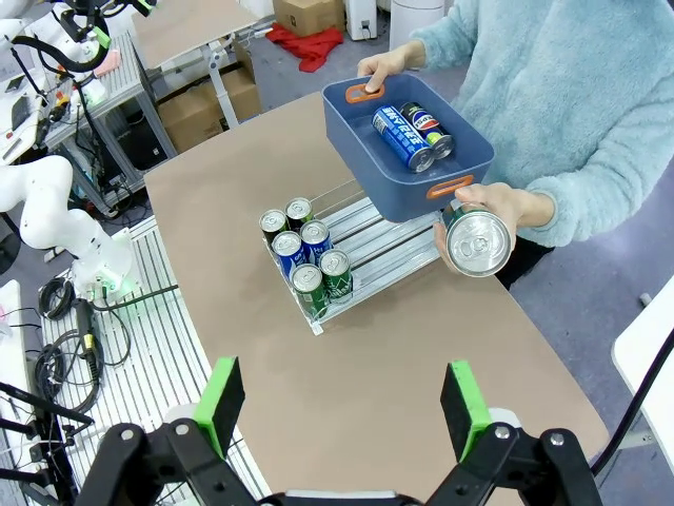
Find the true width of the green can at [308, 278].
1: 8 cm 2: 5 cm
2
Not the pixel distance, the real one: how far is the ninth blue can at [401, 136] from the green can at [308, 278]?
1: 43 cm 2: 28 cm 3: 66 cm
2
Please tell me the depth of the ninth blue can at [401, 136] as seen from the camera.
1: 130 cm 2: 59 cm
2
